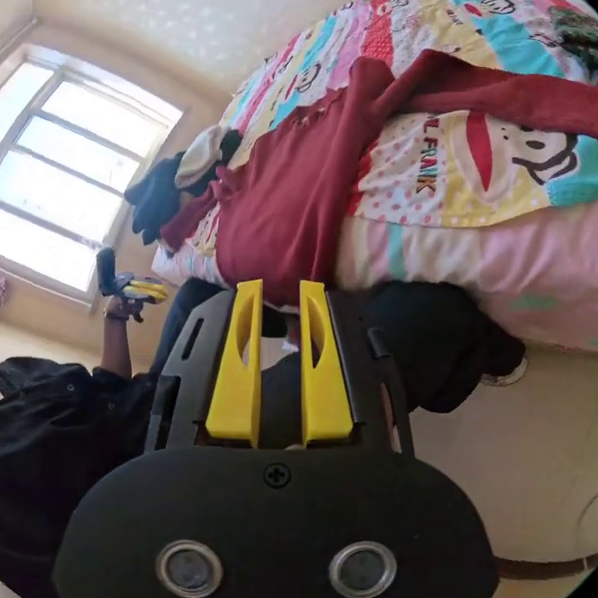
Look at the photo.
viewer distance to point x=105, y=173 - 1.547 metres.
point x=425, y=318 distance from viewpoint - 0.265 metres.
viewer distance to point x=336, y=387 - 0.072 metres.
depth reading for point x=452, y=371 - 0.267 metres.
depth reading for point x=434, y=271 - 0.265 metres.
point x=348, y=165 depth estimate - 0.354 metres.
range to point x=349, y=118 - 0.341 metres.
